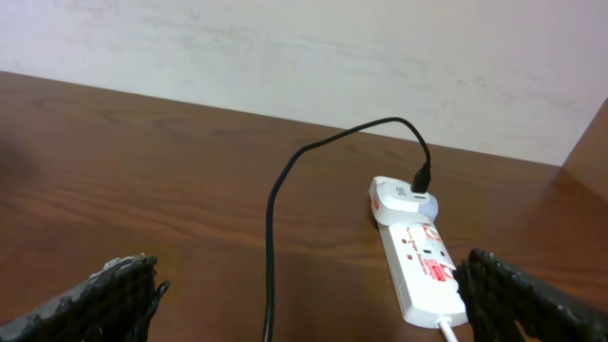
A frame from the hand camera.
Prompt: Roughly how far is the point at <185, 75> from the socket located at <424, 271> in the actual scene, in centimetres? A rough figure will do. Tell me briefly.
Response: About 52 centimetres apart.

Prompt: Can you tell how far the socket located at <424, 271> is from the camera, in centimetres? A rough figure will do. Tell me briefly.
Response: About 29 centimetres.

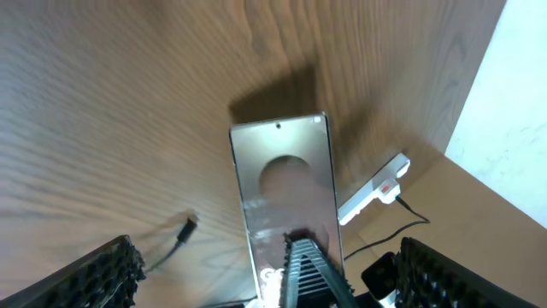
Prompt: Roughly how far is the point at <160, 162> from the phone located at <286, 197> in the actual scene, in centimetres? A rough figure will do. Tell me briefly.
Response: About 10 centimetres apart.

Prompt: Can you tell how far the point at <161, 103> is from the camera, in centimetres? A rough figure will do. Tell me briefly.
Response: About 18 centimetres.

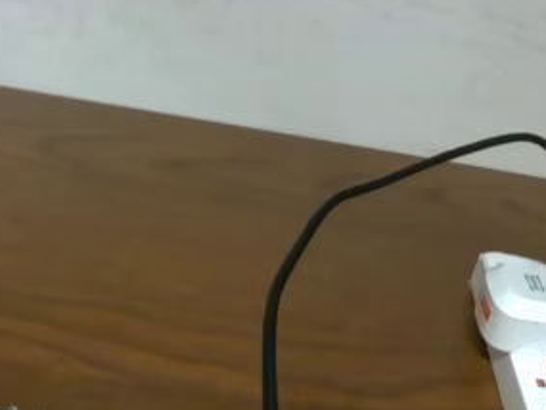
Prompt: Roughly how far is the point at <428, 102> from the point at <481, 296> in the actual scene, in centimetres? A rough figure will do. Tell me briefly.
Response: About 28 centimetres apart.

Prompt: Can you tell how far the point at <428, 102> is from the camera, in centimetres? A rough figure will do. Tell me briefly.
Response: About 59 centimetres.

